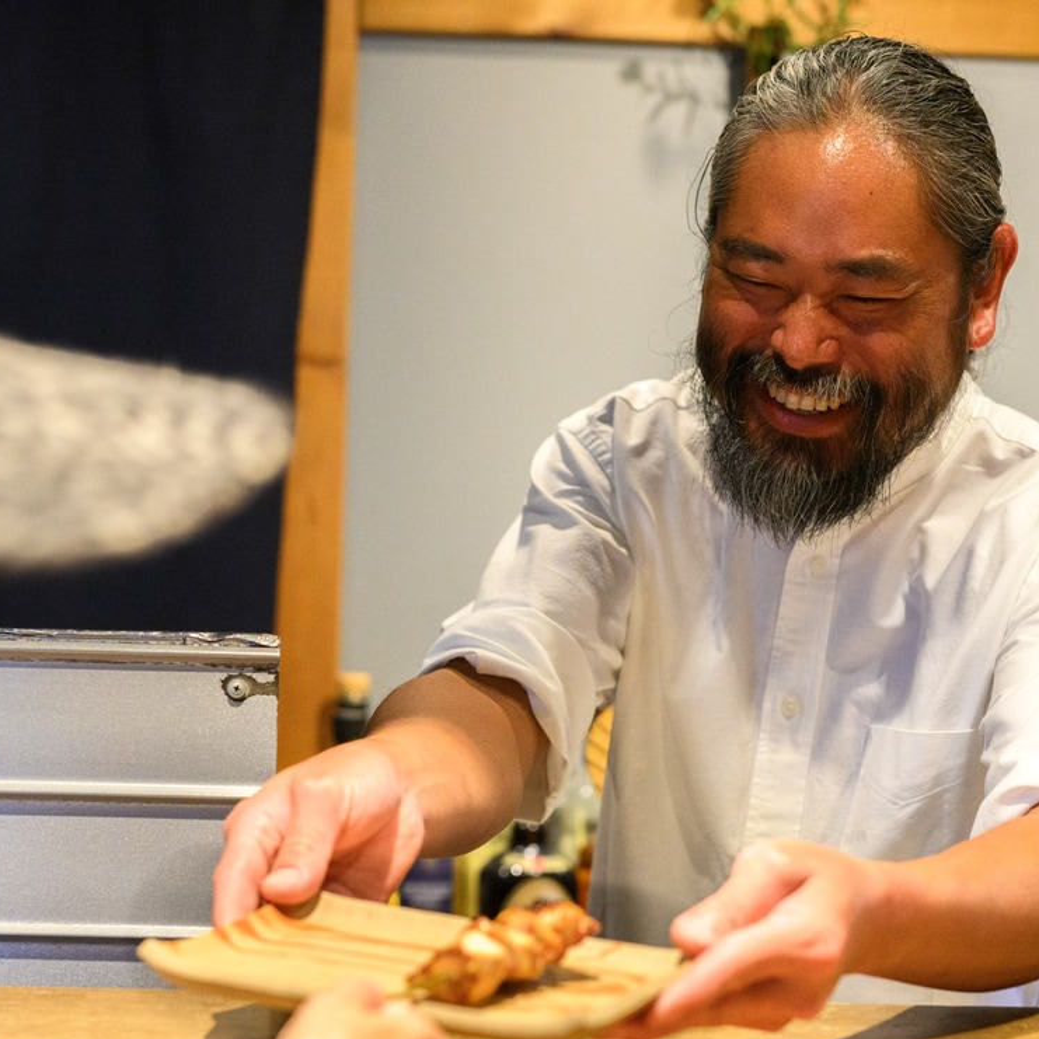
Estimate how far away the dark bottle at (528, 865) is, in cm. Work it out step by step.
Opposite edges: (479, 879), (576, 879)
Physical size: about 19.8 cm
Apparent size = 576 - 479 = 97 px
Focal length: about 1580 px
Distance = focal length * physical size / apparent size = 1580 * 19.8 / 97 = 322.5 cm
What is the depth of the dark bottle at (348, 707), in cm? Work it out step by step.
Opposite edges: (352, 671), (348, 741)
Physical size: about 14.7 cm
Apparent size = sqrt((352 - 348)^2 + (741 - 671)^2) = 70 px
Distance = focal length * physical size / apparent size = 1580 * 14.7 / 70 = 331.8 cm
